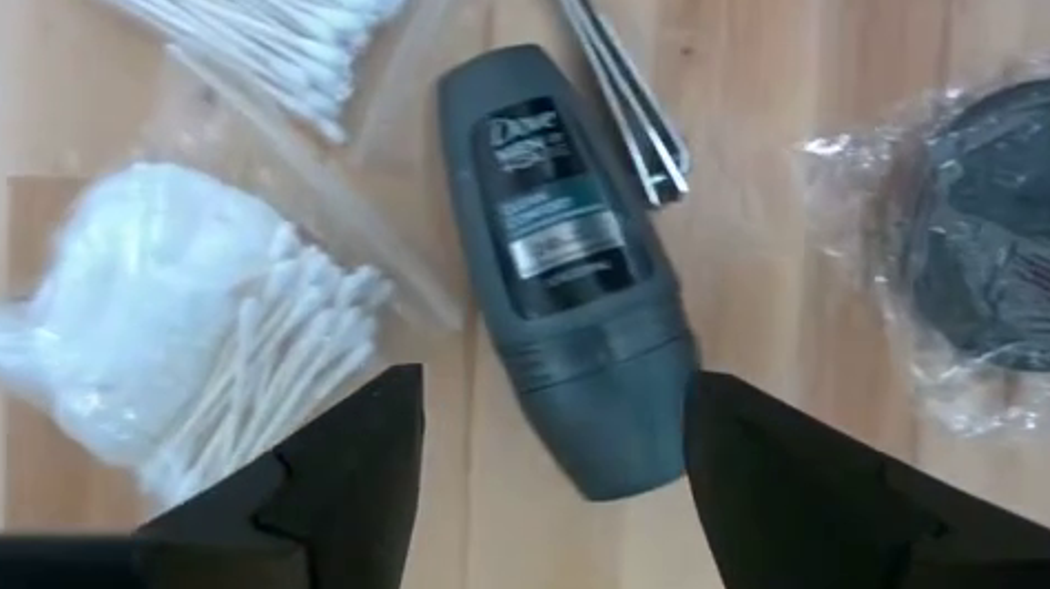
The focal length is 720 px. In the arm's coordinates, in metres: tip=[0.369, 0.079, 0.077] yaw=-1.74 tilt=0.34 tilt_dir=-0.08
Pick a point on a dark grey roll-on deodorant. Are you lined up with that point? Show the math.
Dark grey roll-on deodorant: at (563, 253)
Going straight down, the gripper lands at: (545, 349)
Offset right in the picture: about 0.004 m
Offset up in the picture: about 0.021 m
Picture right, in the arm's axes = (cos(yaw), sin(yaw)) = (cos(-1.74), sin(-1.74)) = (-0.168, -0.986)
Picture up, in the arm's axes = (-sin(yaw), cos(yaw)) = (0.986, -0.168)
Move = offset right * picture right + offset up * picture up = 0.004 * (-0.168, -0.986) + 0.021 * (0.986, -0.168) = (0.020, -0.007) m
Target = tip + move = (0.369, 0.079) + (0.020, -0.007) = (0.389, 0.072) m
Distance to move = sqrt(0.020^2 + (-0.007)^2) = 0.021 m
Lined up (within 0.02 m)? 0.021 >= 0.02, so no
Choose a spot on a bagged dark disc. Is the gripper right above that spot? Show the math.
Bagged dark disc: at (1044, 224)
Going straight down, the gripper lands at: (545, 349)
Offset right in the picture: about 0.129 m
Offset up in the picture: about 0.028 m
Picture right, in the arm's axes = (cos(yaw), sin(yaw)) = (cos(-1.74), sin(-1.74)) = (-0.168, -0.986)
Picture up, in the arm's axes = (-sin(yaw), cos(yaw)) = (0.986, -0.168)
Move = offset right * picture right + offset up * picture up = 0.129 * (-0.168, -0.986) + 0.028 * (0.986, -0.168) = (0.006, -0.132) m
Target = tip + move = (0.369, 0.079) + (0.006, -0.132) = (0.375, -0.053) m
Distance to move = sqrt(0.006^2 + (-0.132)^2) = 0.132 m
Lined up (within 0.02 m)? 0.132 >= 0.02, so no
